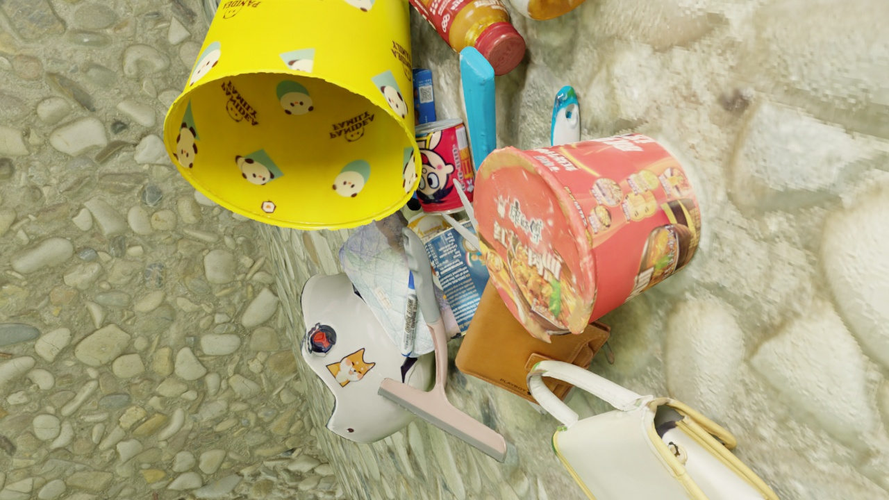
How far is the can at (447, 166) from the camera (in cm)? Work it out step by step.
Endpoints: (444, 119), (444, 212)
Real span ~ 10.1 cm
Span in pixels = 212 - 119 = 93 px
Focal length ~ 640 px
Depth = focal length * real span / span in pixels = 640 * 10.1 / 93 = 69.5 cm
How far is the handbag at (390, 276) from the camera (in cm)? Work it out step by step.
Endpoints: (364, 225), (431, 352)
Real span ~ 19.2 cm
Span in pixels = sqrt((431 - 364)**2 + (352 - 225)**2) = 144 px
Depth = focal length * real span / span in pixels = 640 * 19.2 / 144 = 85.3 cm
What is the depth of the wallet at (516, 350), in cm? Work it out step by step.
Endpoints: (472, 317), (588, 366)
Real span ~ 11.0 cm
Span in pixels = sqrt((588 - 472)**2 + (366 - 317)**2) = 126 px
Depth = focal length * real span / span in pixels = 640 * 11.0 / 126 = 55.9 cm
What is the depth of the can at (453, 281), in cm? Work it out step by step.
Endpoints: (426, 240), (467, 330)
Real span ~ 10.7 cm
Span in pixels = sqrt((467 - 426)**2 + (330 - 240)**2) = 99 px
Depth = focal length * real span / span in pixels = 640 * 10.7 / 99 = 69.2 cm
